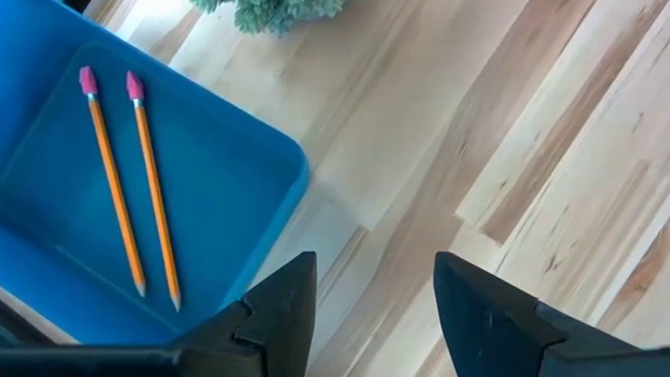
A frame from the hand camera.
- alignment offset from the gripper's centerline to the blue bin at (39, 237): left: 0.278 metres and down: 0.083 metres
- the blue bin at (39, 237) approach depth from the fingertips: 0.200 metres
